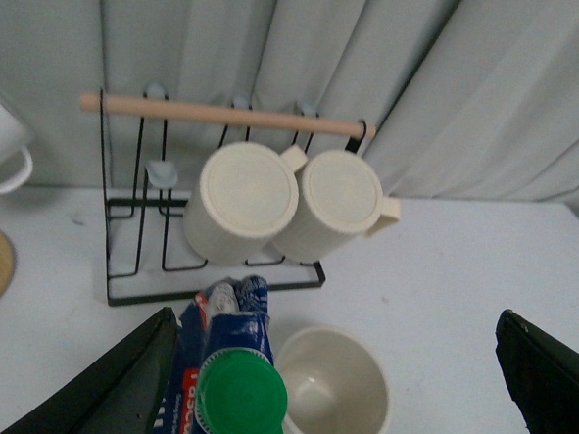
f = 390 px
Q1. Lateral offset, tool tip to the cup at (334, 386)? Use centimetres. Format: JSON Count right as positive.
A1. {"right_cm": 2.9}

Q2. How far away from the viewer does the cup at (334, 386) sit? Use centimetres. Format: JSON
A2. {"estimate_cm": 35.5}

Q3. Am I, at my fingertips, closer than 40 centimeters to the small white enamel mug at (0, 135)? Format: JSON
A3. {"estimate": true}

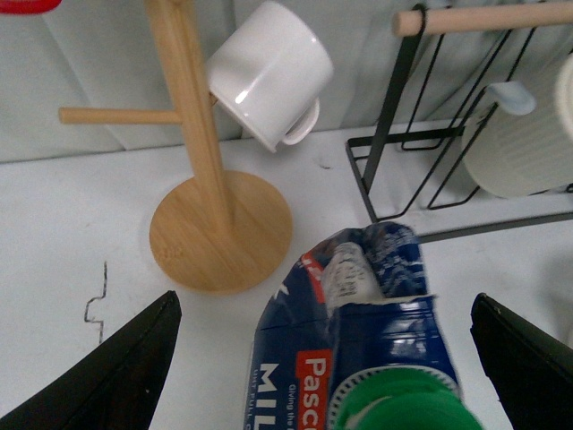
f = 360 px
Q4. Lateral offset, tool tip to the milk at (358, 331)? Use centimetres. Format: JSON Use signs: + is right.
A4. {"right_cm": 0.6}

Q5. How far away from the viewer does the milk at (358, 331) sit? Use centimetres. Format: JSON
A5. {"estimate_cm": 7.5}

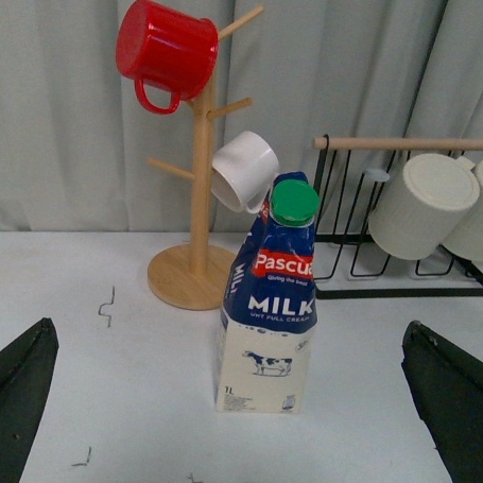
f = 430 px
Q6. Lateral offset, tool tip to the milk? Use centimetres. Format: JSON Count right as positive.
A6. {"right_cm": 5.0}

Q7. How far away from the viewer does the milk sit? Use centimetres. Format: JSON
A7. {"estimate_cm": 29.2}

